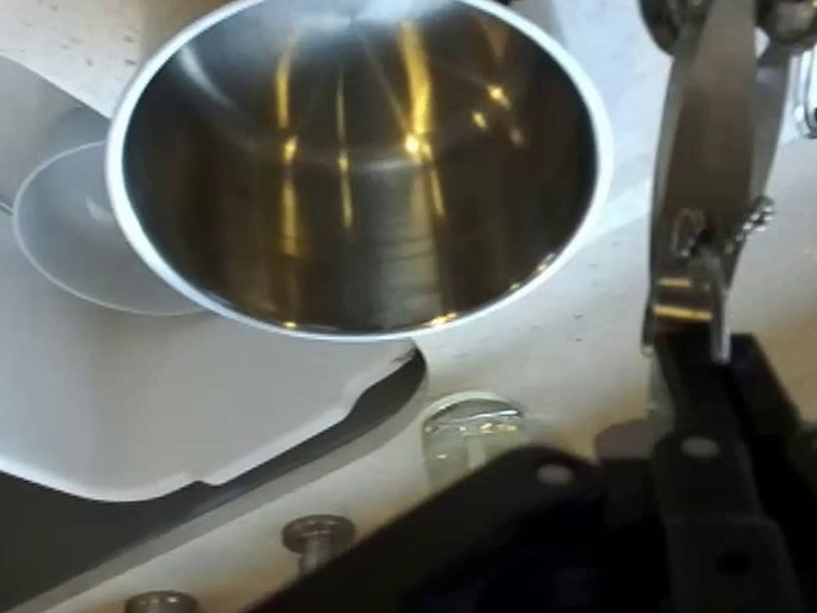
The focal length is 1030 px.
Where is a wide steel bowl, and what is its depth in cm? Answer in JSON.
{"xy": [360, 134], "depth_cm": 45.3}
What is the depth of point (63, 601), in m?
0.81
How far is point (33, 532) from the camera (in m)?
0.85
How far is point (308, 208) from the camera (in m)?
0.44
